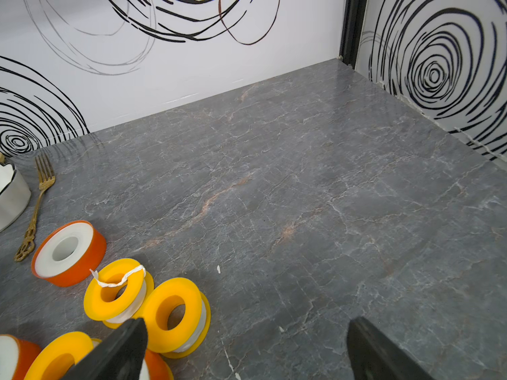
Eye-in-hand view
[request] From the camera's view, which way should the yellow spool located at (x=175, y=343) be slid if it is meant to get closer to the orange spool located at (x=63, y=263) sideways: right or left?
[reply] Left.
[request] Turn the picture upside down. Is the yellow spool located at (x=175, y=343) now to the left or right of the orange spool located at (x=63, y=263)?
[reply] Left.
